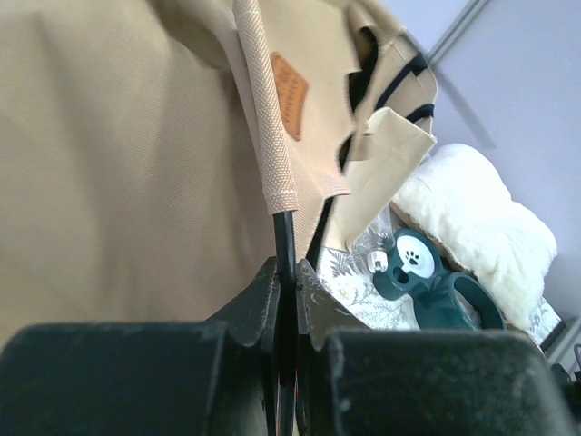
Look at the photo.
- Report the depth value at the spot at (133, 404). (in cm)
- approx. 3.0 centimeters
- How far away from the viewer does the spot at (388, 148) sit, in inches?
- approx. 18.8 inches
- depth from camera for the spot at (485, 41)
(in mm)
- approx. 860 millimeters
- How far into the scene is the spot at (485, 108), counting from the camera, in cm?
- approx. 89.5 centimeters
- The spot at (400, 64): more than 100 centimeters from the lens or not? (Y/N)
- N
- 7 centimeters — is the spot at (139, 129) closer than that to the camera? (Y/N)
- N
